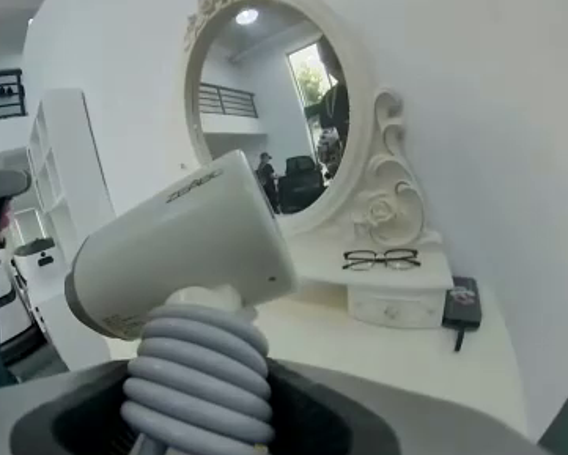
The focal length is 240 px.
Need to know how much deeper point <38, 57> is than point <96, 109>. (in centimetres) 31.2 cm
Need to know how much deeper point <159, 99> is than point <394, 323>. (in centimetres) 26.9 cm
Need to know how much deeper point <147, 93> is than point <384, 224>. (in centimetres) 20.6 cm
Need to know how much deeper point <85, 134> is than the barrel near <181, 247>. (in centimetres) 90.0 cm
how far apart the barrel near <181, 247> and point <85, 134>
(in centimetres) 148.4 cm
